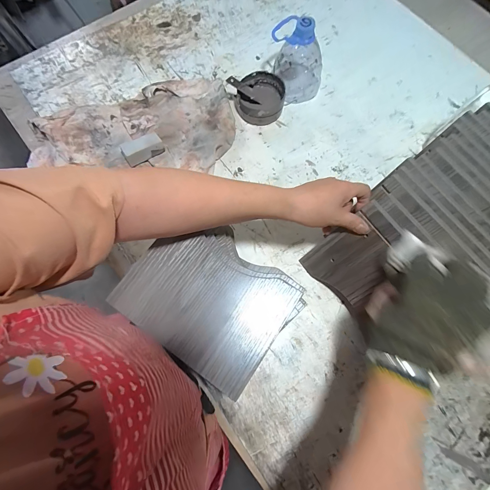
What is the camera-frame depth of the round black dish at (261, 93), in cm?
53.2
